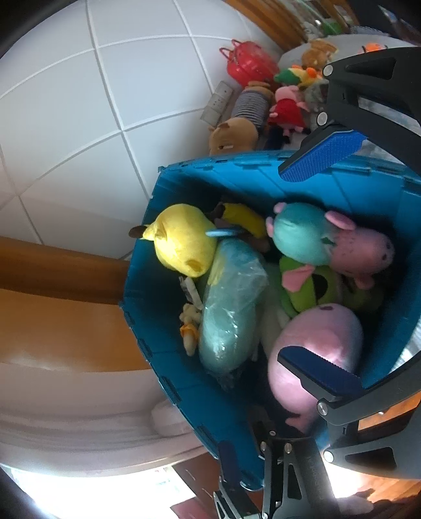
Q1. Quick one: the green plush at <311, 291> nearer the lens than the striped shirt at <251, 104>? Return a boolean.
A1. true

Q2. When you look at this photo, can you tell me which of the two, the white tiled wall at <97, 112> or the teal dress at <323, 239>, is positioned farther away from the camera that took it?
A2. the white tiled wall

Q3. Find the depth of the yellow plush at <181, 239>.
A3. 345 mm

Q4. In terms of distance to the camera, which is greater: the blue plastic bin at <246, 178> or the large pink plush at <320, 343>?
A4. the blue plastic bin

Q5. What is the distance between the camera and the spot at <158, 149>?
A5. 601 mm

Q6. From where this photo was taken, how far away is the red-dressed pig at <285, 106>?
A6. 451 mm

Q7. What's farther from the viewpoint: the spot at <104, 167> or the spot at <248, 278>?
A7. the spot at <104, 167>

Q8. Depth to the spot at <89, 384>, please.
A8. 696 mm

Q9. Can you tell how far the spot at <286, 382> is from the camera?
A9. 180 mm

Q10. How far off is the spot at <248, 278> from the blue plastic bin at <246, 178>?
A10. 152 mm

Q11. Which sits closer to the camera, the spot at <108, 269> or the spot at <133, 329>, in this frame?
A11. the spot at <133, 329>

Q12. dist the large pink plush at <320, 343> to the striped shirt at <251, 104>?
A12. 729 mm

